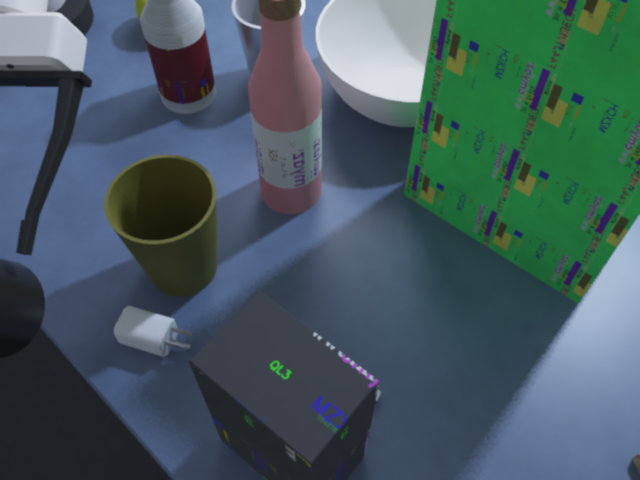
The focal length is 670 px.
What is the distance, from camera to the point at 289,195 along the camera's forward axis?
623 mm

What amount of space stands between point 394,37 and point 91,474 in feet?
3.12

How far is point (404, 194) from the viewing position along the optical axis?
2.159ft

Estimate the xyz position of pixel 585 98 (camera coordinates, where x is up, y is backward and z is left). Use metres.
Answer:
(0.093, -0.444, -0.175)

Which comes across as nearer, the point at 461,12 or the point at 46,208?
the point at 461,12

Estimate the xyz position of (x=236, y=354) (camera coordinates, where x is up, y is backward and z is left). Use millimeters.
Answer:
(-68, -400, 50)

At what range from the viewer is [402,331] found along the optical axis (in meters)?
0.58

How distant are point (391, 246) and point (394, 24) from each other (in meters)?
0.28

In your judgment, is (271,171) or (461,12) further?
(271,171)

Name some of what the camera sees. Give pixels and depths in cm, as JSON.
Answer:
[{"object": "bottle", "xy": [286, 112], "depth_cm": 53.2}, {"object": "box", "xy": [285, 395], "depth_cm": 38.6}]

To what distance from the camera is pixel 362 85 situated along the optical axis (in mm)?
735

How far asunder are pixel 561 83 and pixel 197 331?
348mm

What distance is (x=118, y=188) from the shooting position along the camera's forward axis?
541 millimetres

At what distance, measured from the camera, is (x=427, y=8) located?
0.74 meters

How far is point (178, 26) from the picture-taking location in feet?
2.08

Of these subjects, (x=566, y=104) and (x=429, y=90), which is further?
(x=429, y=90)

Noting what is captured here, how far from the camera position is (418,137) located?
1.920ft

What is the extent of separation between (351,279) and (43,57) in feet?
1.01
